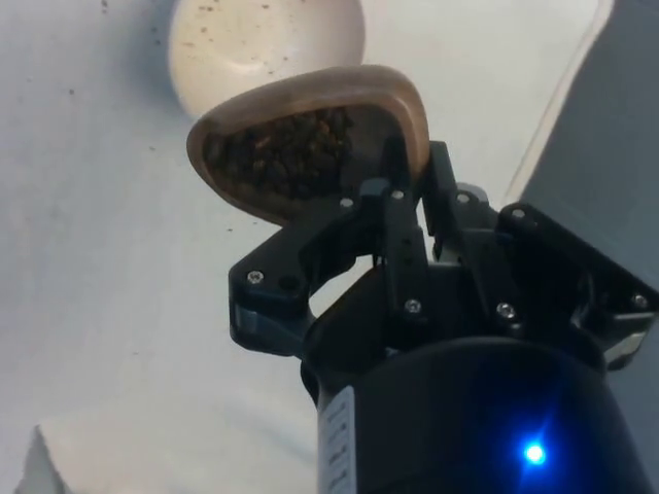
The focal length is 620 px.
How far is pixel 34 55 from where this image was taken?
1.180 feet

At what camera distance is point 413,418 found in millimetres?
107

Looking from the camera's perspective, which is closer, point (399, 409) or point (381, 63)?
point (399, 409)

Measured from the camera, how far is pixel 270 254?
0.16 metres

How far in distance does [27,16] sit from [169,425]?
0.39m

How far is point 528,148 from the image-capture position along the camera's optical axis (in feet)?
1.84

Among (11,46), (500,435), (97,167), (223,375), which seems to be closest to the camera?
(500,435)

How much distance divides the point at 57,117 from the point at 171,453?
37.6cm

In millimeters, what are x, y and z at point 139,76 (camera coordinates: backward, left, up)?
(-390, 119, 112)

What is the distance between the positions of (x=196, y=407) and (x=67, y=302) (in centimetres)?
18.5

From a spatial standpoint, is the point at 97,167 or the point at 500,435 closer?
the point at 500,435

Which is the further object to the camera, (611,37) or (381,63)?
(611,37)

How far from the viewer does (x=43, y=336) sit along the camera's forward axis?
0.48 meters

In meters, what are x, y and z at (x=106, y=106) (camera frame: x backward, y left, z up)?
(-0.394, 0.140, 0.095)

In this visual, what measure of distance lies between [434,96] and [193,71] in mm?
193

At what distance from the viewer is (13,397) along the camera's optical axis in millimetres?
511

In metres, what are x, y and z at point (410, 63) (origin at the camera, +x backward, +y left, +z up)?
(-0.457, -0.057, 0.142)

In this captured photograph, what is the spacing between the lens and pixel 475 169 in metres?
0.55

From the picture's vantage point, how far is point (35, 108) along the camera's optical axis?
1.242 feet

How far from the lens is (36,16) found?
0.35 meters

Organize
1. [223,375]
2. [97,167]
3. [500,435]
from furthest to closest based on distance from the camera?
[223,375], [97,167], [500,435]

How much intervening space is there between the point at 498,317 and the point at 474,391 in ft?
0.08

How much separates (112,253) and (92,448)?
0.23 m
